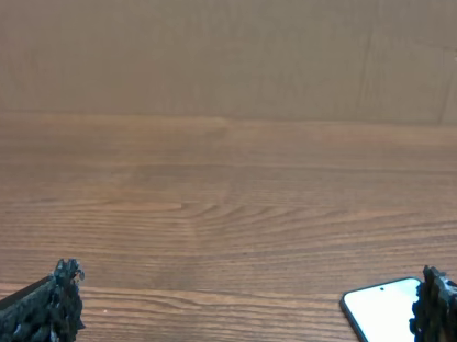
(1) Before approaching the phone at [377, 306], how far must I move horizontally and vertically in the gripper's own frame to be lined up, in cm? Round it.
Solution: 10 to the right / 15 down
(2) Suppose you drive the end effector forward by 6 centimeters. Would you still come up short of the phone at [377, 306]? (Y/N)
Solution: Y
